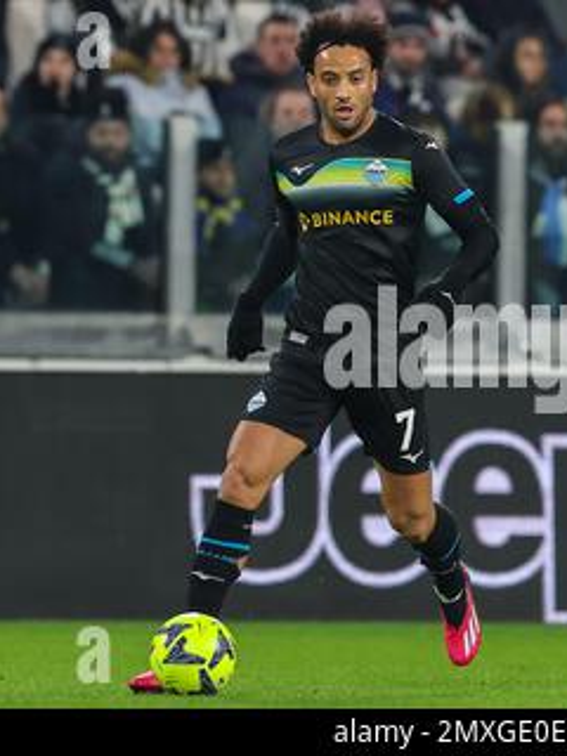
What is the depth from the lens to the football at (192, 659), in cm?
964.8
